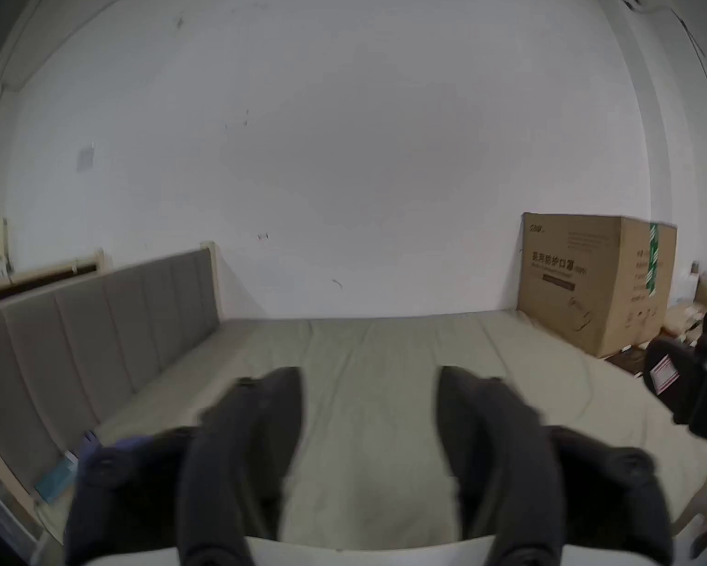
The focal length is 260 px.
Estimate depth: the surface at (x=335, y=302).
Answer:
118.9 centimetres
How much extra distance from the camera does the surface at (x=372, y=270) have compared with the surface at (x=564, y=375)?
Answer:
56.3 centimetres
camera distance: the surface at (x=258, y=268) less than the surface at (x=389, y=386)? Reply YES or NO.
Answer:
NO
Kindly provide the distance between the surface at (x=372, y=270) and the surface at (x=258, y=268).
Answer:
51.8 centimetres
Estimate depth: the surface at (x=391, y=274).
Answer:
116.0 centimetres
